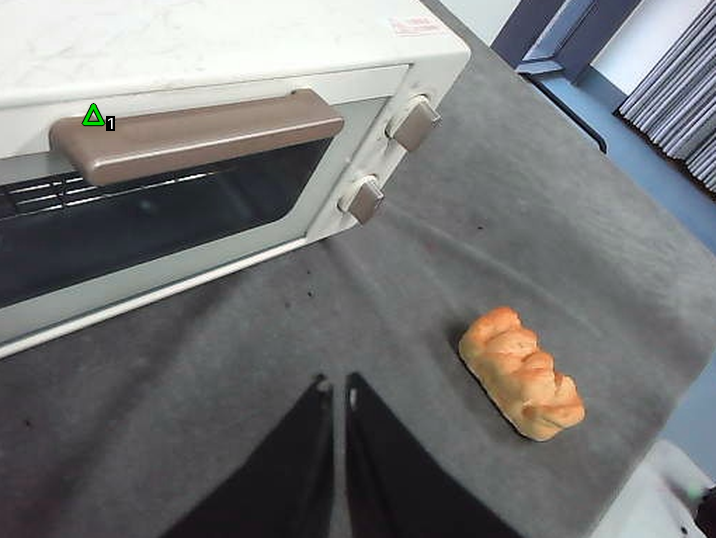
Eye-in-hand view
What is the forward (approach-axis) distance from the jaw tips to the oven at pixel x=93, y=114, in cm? Something like 13.6 cm.
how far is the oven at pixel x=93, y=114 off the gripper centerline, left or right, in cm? I'd say 9.3 cm left.
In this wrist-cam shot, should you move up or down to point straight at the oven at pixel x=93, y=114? Looks like up.
